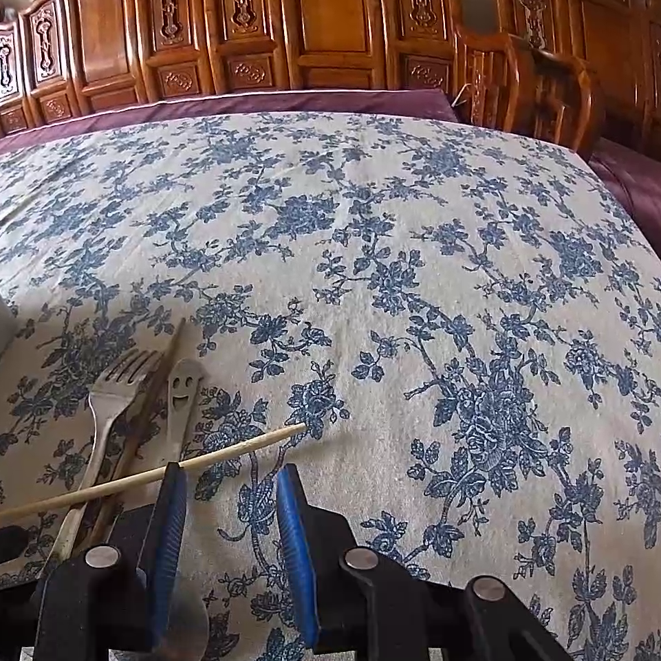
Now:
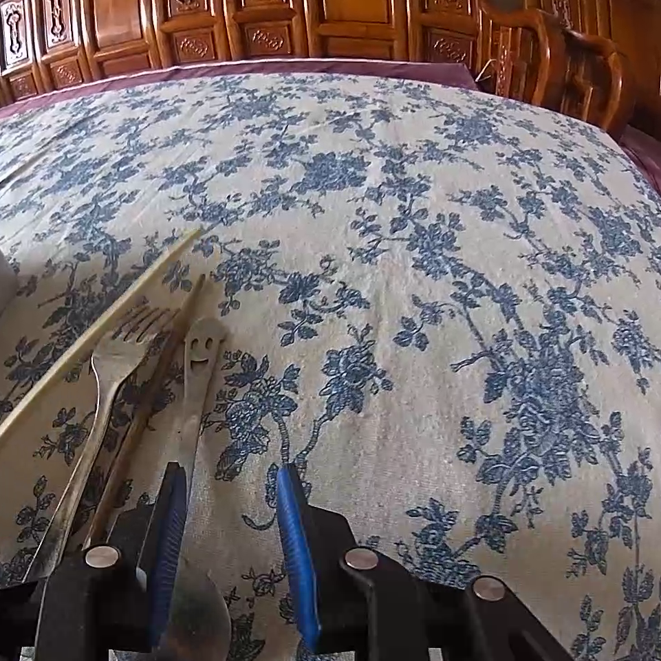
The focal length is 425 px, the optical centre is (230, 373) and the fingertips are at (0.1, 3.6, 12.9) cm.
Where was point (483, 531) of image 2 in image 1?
[431, 539]
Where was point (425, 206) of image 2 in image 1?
[388, 245]
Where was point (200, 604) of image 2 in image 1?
[182, 605]
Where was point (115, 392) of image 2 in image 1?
[110, 426]
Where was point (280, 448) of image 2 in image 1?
[250, 471]
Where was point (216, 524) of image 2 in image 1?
[196, 536]
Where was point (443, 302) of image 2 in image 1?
[399, 336]
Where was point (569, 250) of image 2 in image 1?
[527, 276]
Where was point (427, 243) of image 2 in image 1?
[387, 281]
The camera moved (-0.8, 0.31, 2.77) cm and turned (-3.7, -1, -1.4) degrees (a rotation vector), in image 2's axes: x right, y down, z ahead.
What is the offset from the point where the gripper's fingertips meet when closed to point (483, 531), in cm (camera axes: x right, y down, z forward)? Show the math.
Match in image 1: (431, 539)
Lens distortion: too large to triangulate
Depth ≈ 12.7 cm
Right of the camera ≈ 9.2 cm
Down from the camera ≈ 5.8 cm
Offset = (right, down, depth) − fingertips = (9.2, 5.8, 12.7) − (0.1, 3.6, 12.9) = (9.1, 2.2, -0.2) cm
Between the fingers? no
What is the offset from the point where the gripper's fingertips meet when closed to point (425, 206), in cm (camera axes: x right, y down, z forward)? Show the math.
Match in image 1: (388, 245)
Lens distortion: too large to triangulate
Depth ≈ 23.9 cm
Right of the camera ≈ 12.6 cm
Down from the camera ≈ -10.8 cm
Offset = (right, down, depth) − fingertips = (12.6, -10.8, 23.9) − (0.1, 3.6, 12.9) = (12.5, -14.4, 11.0) cm
Between the fingers? no
